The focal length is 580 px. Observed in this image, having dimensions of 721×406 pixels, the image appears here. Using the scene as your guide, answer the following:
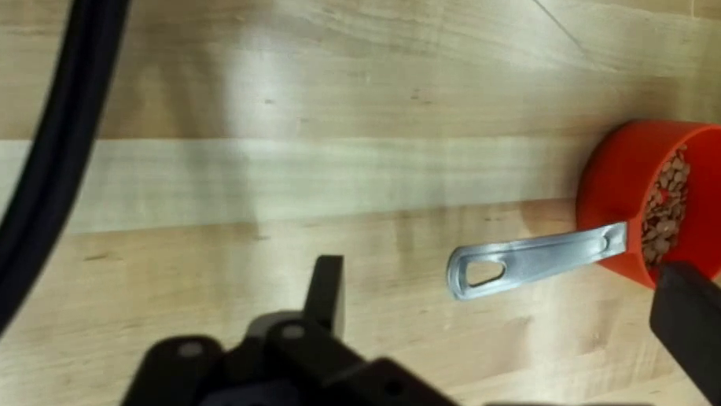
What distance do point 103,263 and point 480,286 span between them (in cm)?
12.0

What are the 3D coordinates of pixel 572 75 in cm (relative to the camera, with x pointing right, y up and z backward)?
(8.6, 5.1, -22.9)

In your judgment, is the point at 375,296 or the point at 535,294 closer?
the point at 375,296

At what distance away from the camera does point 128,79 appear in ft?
0.545

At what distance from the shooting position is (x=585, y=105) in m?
0.236

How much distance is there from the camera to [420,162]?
209 mm

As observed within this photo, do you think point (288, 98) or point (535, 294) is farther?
point (535, 294)

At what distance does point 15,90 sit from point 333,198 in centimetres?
9.5

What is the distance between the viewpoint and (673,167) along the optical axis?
25.5cm

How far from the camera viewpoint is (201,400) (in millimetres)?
97

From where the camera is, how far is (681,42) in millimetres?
251

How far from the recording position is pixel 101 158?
168mm

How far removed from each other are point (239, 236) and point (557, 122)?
5.29 inches

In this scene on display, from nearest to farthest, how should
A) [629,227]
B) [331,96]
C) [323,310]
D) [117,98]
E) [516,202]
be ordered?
[323,310]
[117,98]
[331,96]
[629,227]
[516,202]

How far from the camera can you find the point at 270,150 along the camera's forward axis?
0.611 ft

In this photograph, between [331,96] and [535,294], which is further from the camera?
[535,294]

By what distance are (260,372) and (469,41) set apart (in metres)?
0.144

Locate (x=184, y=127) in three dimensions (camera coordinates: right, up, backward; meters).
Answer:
(-0.052, 0.022, -0.174)

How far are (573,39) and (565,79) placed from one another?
0.050ft

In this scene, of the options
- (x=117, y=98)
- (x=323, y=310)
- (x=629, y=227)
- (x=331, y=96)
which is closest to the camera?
(x=323, y=310)

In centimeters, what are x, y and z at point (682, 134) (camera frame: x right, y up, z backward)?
(12.3, 2.6, -21.4)

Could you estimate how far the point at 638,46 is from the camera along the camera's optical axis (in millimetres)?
241
